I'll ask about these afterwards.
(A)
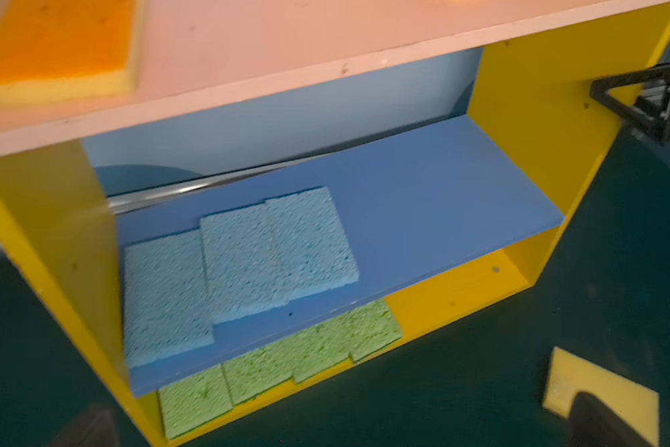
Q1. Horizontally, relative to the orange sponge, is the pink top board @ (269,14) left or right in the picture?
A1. right

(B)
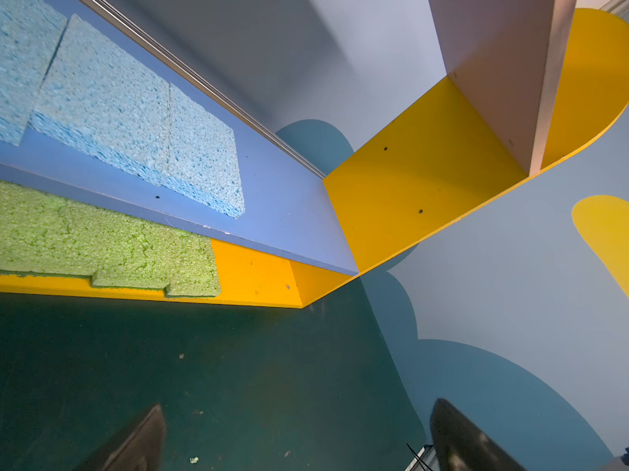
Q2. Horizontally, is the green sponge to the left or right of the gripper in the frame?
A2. left

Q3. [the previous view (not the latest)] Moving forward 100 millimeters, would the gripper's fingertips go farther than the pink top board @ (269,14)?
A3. no

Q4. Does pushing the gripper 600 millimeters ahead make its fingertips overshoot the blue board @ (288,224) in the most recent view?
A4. yes

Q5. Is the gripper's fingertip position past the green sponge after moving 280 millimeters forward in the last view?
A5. yes

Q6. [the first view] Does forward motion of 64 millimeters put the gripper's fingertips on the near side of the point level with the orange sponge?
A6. yes

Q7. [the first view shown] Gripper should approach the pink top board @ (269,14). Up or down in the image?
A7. up

